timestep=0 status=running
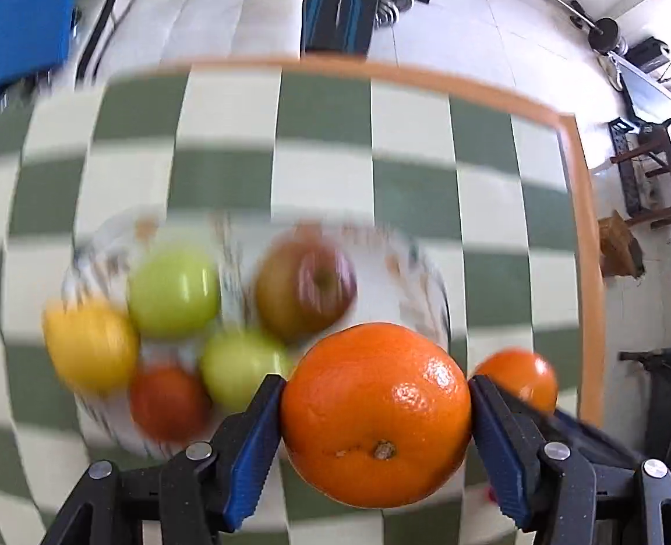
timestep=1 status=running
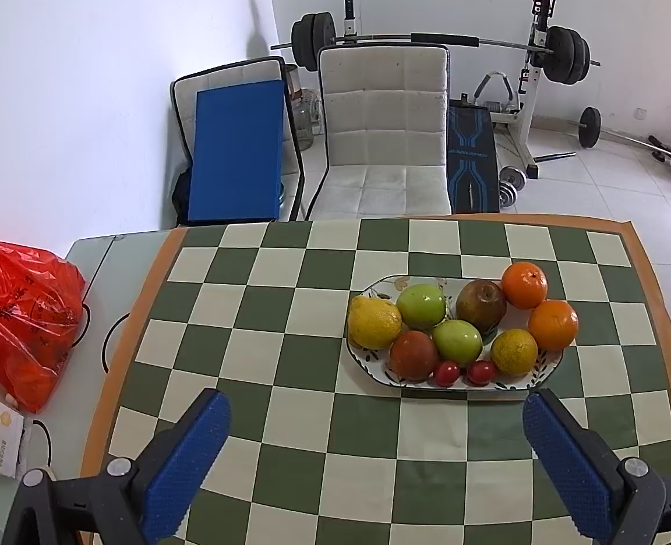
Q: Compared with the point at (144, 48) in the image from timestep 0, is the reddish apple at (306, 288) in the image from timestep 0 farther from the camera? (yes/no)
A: no
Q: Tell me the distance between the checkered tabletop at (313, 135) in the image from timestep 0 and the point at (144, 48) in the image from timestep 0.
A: Roughly 22.1 inches.
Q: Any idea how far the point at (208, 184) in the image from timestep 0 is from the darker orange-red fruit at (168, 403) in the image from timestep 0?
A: I get 6.2 inches.
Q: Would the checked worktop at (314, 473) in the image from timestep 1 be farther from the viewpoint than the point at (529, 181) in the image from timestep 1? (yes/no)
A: no
